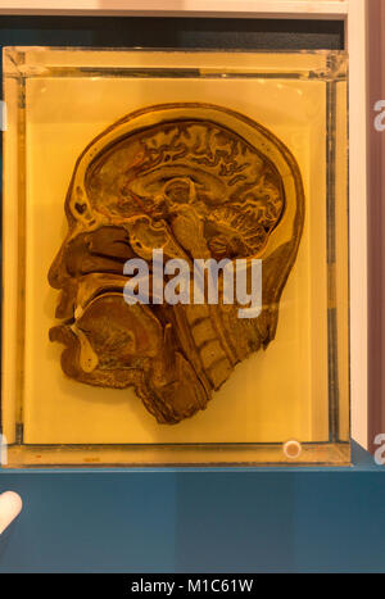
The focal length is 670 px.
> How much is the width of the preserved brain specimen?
18 centimetres
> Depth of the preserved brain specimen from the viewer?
54 centimetres
